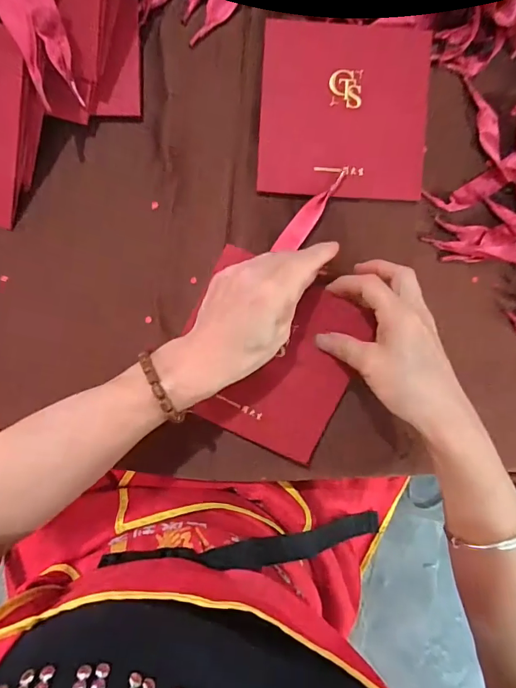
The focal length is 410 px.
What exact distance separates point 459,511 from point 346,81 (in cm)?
34.2

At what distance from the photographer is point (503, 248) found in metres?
0.35

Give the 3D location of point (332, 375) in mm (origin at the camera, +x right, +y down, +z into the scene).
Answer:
(61, 26, 338)

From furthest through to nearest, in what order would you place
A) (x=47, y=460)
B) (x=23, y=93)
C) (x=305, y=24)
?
(x=305, y=24), (x=23, y=93), (x=47, y=460)

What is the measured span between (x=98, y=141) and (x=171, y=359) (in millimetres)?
202

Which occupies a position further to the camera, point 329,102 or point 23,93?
point 329,102

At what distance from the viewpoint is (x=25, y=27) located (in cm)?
27.5

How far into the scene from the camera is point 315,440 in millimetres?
343

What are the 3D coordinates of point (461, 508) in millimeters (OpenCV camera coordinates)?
(133, 108, 270)

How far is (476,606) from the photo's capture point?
28.3 cm

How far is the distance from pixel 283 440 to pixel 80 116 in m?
0.31

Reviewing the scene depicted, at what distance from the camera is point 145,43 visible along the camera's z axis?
13.59 inches

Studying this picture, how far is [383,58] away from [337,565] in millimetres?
479

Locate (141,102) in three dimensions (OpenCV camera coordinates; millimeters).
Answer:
(-97, -201, 344)

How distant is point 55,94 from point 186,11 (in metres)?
0.13

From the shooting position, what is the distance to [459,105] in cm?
36.0

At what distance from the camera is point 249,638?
7.65 inches

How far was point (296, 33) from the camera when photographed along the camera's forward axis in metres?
0.34

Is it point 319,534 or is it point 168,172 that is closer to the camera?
point 168,172

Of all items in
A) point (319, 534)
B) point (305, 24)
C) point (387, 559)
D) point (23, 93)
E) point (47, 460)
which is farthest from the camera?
point (387, 559)

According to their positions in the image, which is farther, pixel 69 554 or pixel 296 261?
pixel 69 554

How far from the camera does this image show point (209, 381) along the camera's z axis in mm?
274

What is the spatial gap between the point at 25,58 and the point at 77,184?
89mm
